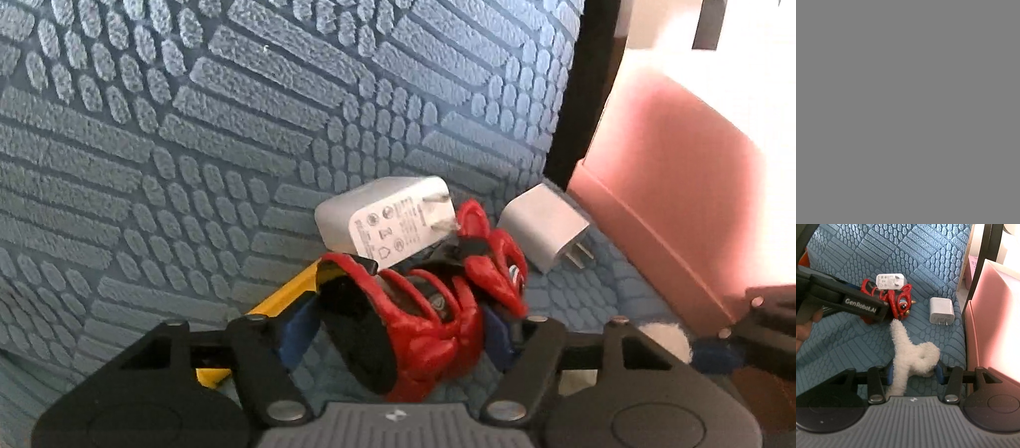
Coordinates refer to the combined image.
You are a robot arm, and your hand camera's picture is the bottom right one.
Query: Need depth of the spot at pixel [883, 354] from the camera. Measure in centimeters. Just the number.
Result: 20.2
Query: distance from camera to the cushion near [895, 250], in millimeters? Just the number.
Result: 192
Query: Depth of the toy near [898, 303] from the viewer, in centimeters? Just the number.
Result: 20.8
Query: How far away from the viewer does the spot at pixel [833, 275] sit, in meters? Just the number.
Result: 0.237
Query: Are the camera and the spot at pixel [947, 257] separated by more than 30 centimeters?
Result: No.
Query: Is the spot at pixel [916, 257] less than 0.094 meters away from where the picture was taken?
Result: No.
